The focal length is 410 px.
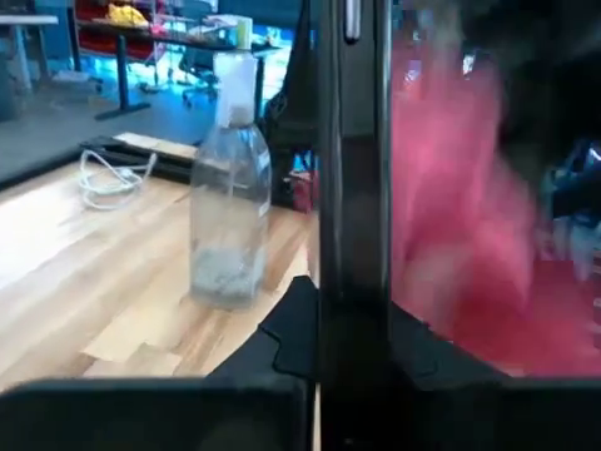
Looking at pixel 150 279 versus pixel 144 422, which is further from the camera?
pixel 150 279

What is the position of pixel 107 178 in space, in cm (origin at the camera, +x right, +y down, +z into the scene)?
(-33.6, -8.1, 69.7)

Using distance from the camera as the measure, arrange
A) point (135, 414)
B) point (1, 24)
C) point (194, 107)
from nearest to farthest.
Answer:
point (135, 414) → point (1, 24) → point (194, 107)

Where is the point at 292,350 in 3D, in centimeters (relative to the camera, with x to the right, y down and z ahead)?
(-0.1, 2.1, 6.7)

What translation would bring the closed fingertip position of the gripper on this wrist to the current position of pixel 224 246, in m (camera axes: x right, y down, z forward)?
(-0.087, 0.001, 0.308)

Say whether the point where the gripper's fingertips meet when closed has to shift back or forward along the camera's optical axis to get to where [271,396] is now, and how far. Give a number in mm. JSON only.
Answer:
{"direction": "back", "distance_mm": 74}

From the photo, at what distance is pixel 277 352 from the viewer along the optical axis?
0.215 feet

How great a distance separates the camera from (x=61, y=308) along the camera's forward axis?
1.350ft

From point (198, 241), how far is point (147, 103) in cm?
438.0

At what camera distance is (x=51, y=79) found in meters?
4.171

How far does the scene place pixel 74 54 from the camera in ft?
13.579

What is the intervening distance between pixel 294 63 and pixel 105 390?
560 mm

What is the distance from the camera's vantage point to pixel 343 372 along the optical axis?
6.6 centimetres

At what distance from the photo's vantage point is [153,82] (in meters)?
4.207

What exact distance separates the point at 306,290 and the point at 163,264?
1.456 ft

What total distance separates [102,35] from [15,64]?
847mm

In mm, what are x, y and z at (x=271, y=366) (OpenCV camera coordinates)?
(-5, 22, 62)

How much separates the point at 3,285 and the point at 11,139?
3351 millimetres

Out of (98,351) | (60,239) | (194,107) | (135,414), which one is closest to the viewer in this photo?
(135,414)

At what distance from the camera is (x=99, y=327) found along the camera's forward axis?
0.395m

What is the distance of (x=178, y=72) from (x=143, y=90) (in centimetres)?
51.6

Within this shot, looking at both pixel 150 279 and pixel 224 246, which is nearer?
pixel 224 246

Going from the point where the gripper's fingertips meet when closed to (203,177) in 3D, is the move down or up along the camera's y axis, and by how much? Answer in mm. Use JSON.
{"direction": "up", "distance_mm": 67}

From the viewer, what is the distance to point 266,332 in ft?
0.239

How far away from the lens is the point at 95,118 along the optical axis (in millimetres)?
3778

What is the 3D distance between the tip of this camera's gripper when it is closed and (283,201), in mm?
583
